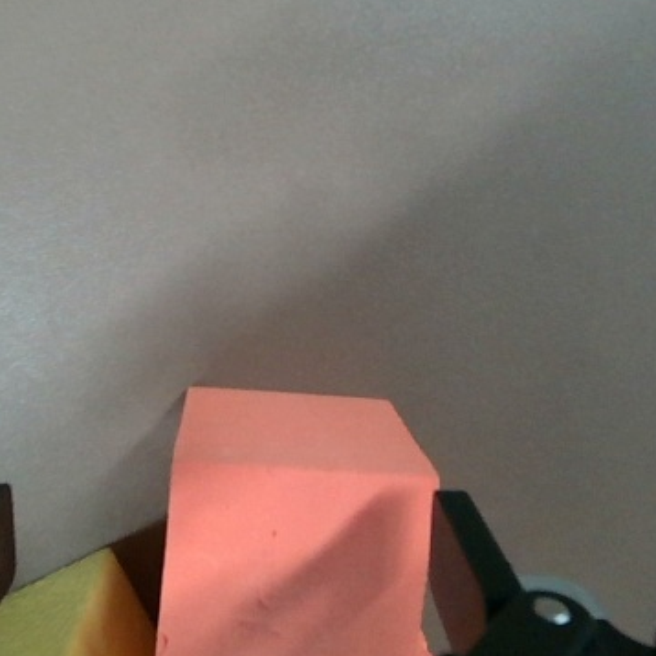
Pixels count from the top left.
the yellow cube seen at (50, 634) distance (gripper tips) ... 2.5in
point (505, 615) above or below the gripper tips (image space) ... Below
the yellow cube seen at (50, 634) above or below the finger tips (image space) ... Below
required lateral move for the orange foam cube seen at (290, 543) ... Right
